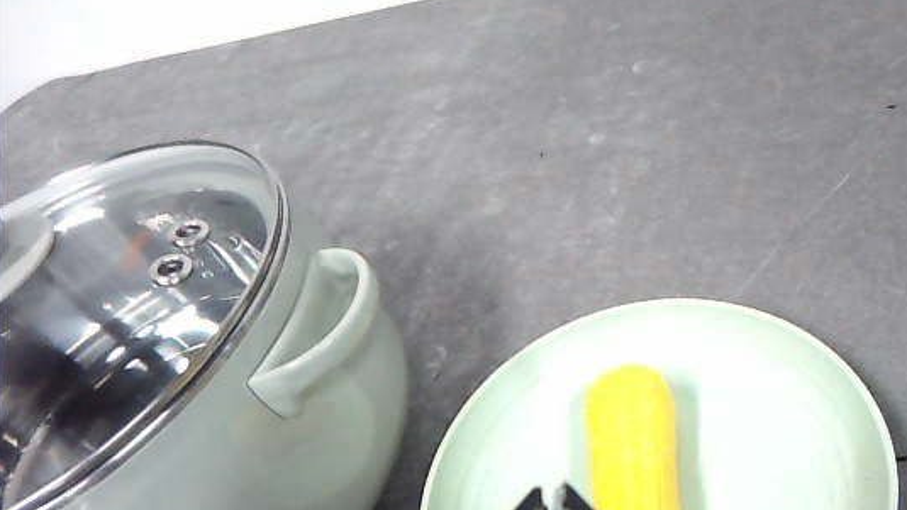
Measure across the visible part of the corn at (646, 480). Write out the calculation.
Real span: about 3.7 cm
Edge pixels: (591, 485), (678, 478)
Apparent span = sqrt((678 - 591)^2 + (485 - 478)^2) = 87 px
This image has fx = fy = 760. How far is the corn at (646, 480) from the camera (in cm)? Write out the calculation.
Depth = focal length * real span / apparent span = 760 * 3.7 / 87 = 32.3 cm
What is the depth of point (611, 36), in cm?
61.8
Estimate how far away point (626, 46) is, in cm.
60.0
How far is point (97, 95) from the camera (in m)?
0.907
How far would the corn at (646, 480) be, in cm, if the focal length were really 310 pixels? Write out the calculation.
Depth = focal length * real span / apparent span = 310 * 3.7 / 87 = 13.2 cm
